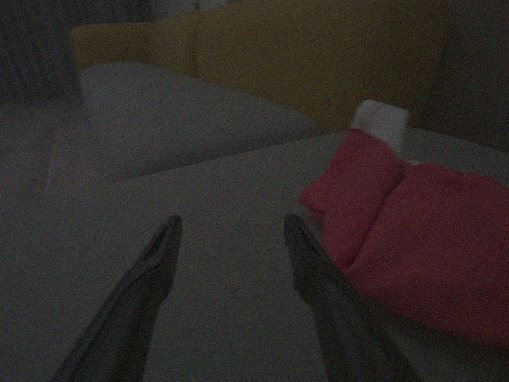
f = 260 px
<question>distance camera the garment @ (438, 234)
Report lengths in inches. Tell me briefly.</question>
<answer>6.1 inches.</answer>
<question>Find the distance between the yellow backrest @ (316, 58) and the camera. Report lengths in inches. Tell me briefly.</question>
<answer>29.5 inches or so.</answer>
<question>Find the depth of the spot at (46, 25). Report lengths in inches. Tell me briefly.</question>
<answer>I'd say 98.8 inches.</answer>
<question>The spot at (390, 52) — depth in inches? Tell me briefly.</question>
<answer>I'd say 25.1 inches.</answer>
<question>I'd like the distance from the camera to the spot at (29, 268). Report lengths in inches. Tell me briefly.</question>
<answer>7.5 inches, roughly.</answer>
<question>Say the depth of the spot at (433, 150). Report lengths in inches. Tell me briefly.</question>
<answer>I'd say 17.3 inches.</answer>
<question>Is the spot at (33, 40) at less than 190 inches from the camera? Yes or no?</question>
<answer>Yes.</answer>
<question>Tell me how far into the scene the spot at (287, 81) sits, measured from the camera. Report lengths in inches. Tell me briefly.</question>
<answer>The spot at (287, 81) sits about 34.1 inches away.</answer>
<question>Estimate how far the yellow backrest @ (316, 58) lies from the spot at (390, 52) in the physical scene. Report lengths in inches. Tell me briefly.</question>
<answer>7.4 inches or so.</answer>
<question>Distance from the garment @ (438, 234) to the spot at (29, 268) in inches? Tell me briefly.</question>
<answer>Roughly 11.6 inches in a straight line.</answer>
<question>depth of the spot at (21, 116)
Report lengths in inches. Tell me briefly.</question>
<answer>Somewhere near 80.9 inches.</answer>
